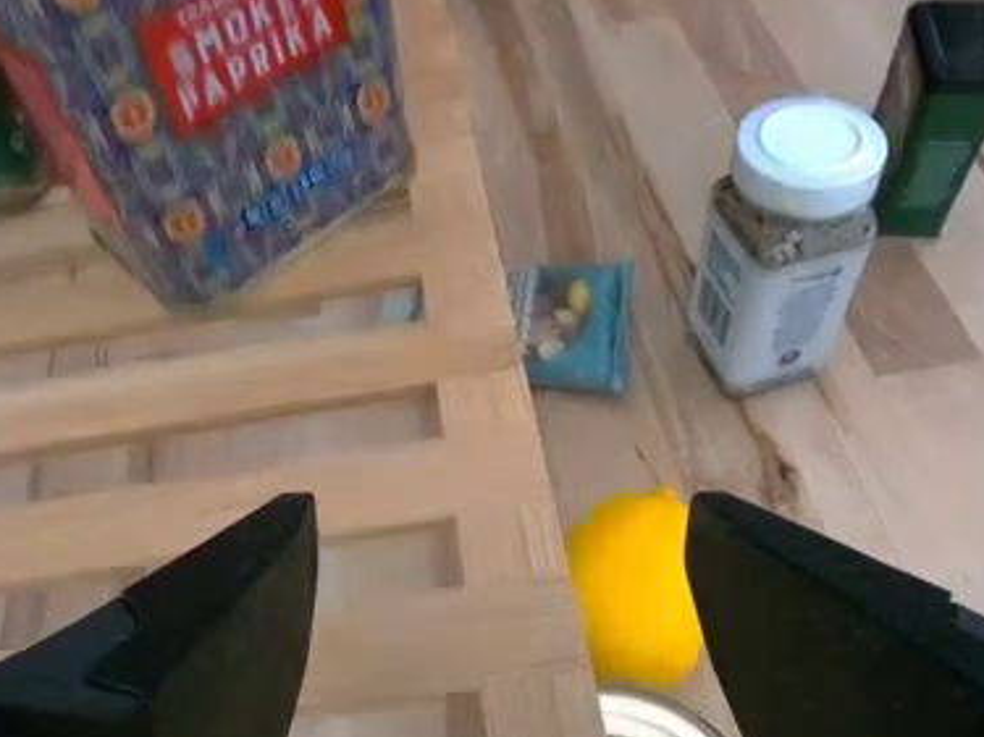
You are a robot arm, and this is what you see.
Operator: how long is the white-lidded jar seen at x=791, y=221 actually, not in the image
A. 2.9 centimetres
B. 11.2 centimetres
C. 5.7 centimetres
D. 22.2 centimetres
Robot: B
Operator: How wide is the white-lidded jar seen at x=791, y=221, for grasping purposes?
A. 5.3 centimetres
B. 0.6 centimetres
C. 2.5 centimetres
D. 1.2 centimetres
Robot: A
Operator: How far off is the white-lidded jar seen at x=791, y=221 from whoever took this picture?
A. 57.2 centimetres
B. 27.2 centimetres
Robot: B
